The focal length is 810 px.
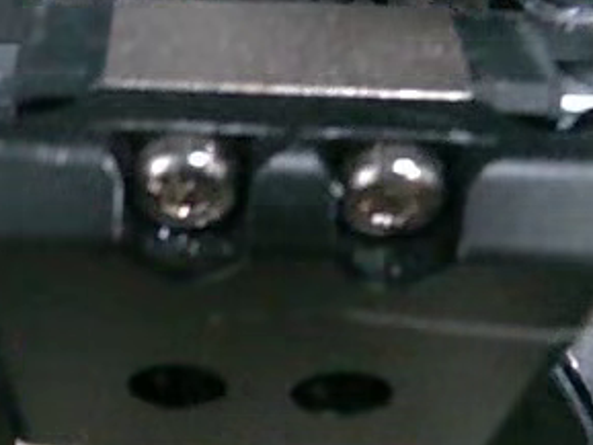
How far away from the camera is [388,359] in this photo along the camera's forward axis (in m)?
0.053

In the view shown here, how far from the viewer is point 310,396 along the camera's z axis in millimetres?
55

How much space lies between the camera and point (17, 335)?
4.8 centimetres

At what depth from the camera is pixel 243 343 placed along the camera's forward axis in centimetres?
5.1

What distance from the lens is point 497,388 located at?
0.055m
